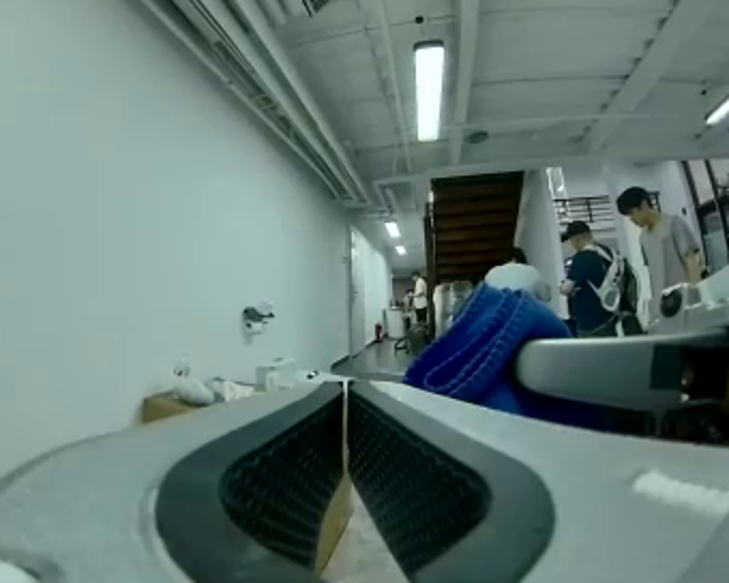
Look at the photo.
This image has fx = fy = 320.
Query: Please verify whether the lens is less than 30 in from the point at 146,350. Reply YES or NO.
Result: NO
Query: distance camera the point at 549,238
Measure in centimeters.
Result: 363.3
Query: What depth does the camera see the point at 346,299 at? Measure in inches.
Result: 191.8
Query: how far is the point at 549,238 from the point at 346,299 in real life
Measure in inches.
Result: 113.9
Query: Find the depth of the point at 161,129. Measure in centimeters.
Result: 135.5
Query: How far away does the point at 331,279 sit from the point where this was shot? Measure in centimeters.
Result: 419.0
